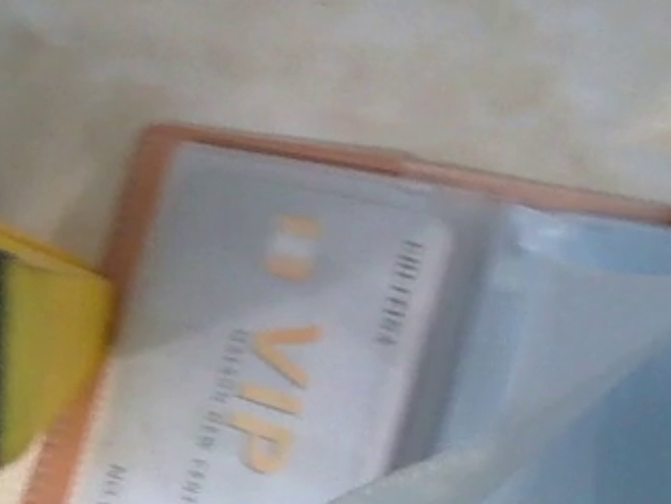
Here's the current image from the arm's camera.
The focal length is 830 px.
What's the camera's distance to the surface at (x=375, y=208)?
5.7 in.
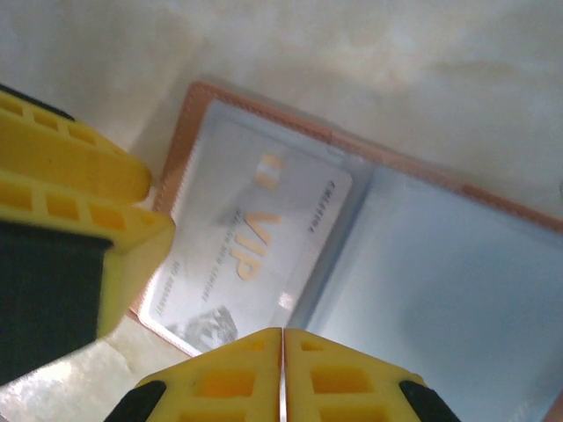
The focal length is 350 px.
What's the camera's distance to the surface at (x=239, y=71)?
5.1 in.
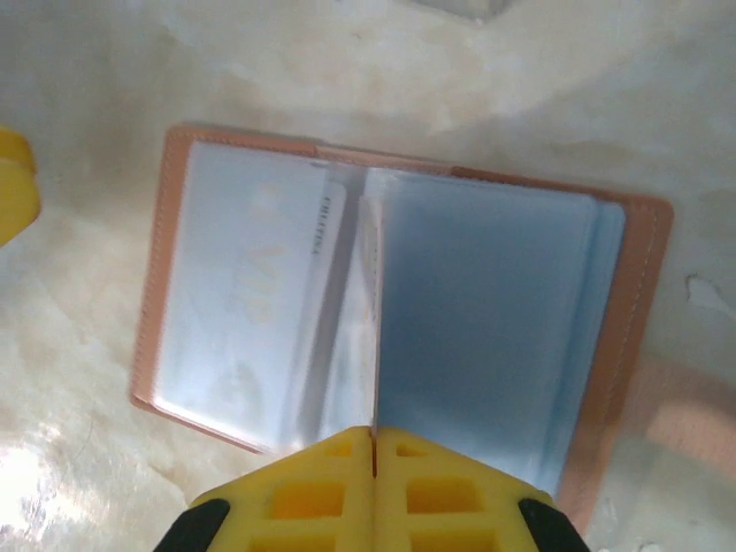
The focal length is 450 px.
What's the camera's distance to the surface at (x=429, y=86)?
5.3 in.
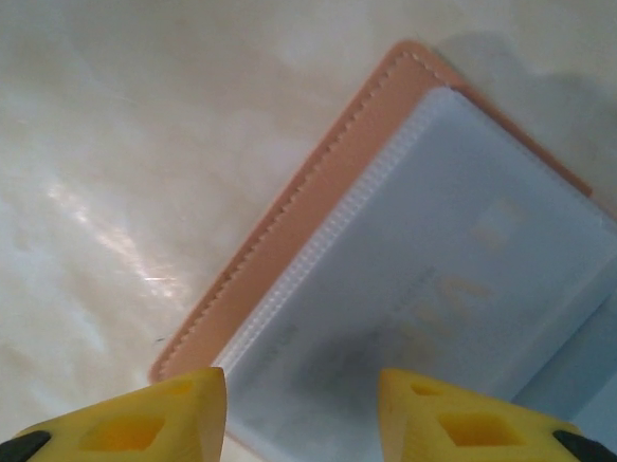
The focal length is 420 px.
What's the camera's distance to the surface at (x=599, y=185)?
4.0 in.
